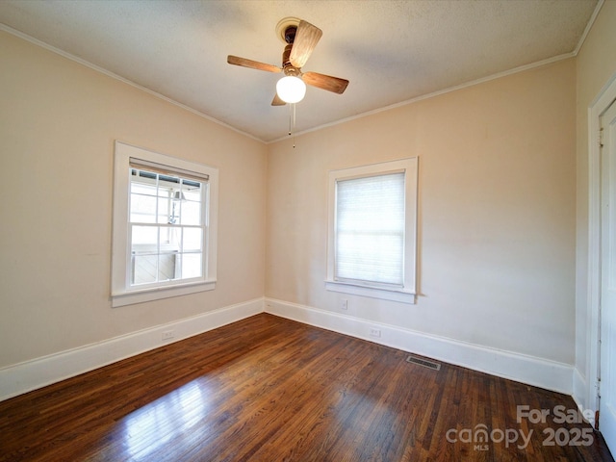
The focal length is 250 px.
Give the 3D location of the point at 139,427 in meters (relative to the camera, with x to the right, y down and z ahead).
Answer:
(-1.14, 1.33, 1.66)

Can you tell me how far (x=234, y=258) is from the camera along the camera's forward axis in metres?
3.76

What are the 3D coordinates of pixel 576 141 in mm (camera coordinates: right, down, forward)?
(2270, -762, 2086)

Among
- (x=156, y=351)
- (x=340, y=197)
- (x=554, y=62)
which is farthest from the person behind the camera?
(x=340, y=197)

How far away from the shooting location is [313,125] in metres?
3.62

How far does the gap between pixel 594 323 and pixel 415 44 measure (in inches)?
99.6

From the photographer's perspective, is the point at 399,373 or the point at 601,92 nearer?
the point at 601,92

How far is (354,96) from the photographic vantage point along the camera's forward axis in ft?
9.32

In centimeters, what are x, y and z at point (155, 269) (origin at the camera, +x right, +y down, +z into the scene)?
(-180, 45, 291)

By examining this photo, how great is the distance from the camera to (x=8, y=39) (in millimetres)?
1953

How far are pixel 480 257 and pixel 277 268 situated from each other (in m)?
2.79

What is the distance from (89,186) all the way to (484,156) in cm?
387

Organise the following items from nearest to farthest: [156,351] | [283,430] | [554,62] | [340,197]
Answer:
[283,430] < [554,62] < [156,351] < [340,197]

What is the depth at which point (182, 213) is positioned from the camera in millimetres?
3143

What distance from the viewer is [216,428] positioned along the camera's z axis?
5.47ft

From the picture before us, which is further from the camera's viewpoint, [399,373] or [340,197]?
[340,197]

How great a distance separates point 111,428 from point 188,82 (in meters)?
3.06

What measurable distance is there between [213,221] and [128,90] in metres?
1.69

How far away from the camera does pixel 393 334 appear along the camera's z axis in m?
2.93

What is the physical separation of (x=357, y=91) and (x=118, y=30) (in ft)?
7.23

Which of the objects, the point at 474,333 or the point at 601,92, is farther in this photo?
the point at 474,333

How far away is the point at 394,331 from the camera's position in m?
2.92

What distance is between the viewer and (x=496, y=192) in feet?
7.87
